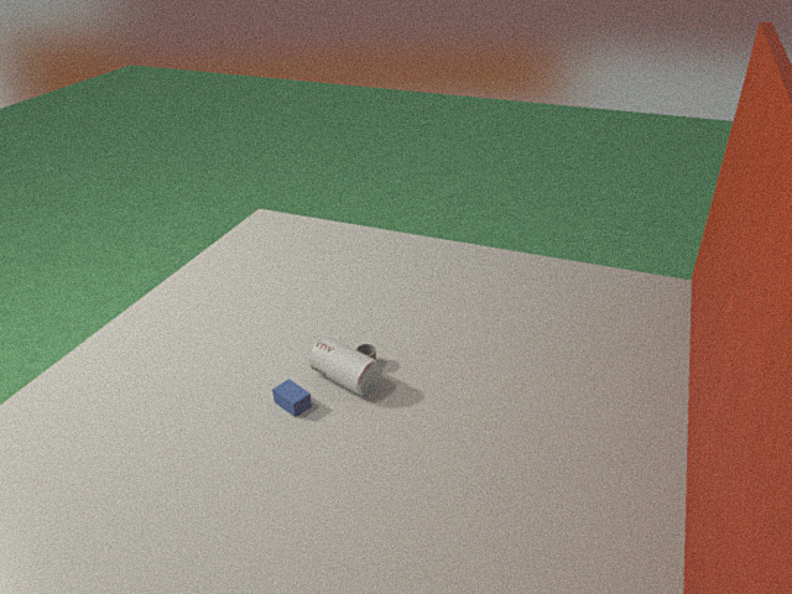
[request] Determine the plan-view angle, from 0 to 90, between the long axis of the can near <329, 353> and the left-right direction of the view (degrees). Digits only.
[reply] 39
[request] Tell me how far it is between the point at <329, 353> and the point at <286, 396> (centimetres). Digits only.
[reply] 11
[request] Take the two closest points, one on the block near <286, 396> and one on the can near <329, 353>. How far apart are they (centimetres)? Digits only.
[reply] 5
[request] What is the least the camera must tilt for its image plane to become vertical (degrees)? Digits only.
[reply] 32
